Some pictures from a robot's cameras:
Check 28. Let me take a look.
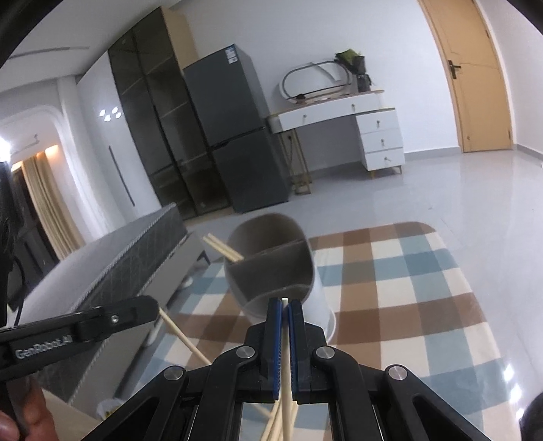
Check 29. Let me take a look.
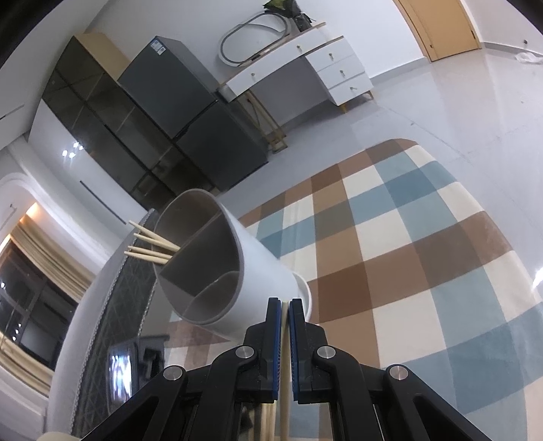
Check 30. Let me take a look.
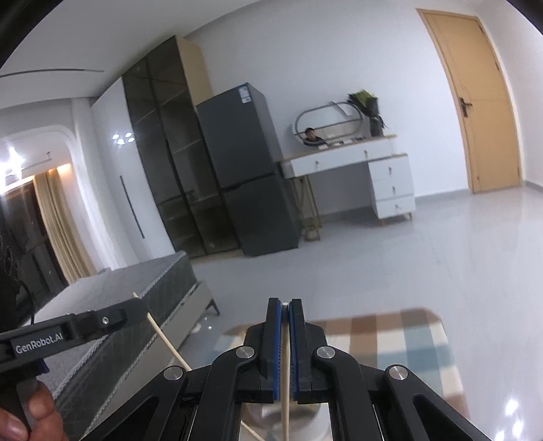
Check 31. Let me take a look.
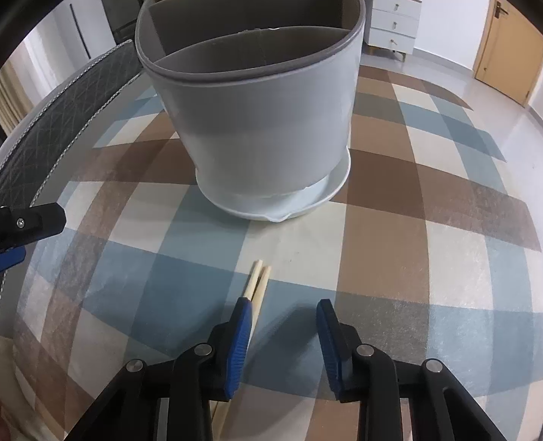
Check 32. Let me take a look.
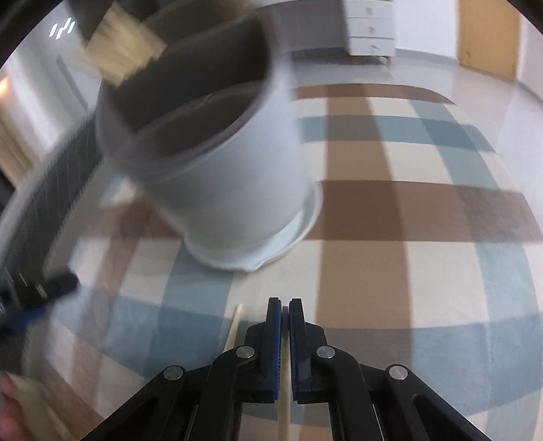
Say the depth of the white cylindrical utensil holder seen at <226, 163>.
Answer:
0.09 metres
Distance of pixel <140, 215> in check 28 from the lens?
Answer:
2.39 metres
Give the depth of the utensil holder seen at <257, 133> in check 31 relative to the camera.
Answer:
0.09 metres
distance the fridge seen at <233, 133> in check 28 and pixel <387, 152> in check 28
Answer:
1.21 metres
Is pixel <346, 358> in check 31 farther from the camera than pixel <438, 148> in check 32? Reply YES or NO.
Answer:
NO
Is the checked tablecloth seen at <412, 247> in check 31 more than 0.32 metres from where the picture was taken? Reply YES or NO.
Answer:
NO
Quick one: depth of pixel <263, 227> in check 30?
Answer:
1.92 metres
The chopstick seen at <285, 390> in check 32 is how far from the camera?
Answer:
0.10 metres
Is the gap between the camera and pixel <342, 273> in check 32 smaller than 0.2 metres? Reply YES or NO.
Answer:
YES
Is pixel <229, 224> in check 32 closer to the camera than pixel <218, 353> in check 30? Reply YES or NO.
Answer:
YES
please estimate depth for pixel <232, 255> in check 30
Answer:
2.17 metres
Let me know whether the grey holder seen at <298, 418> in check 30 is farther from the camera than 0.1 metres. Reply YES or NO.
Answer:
YES
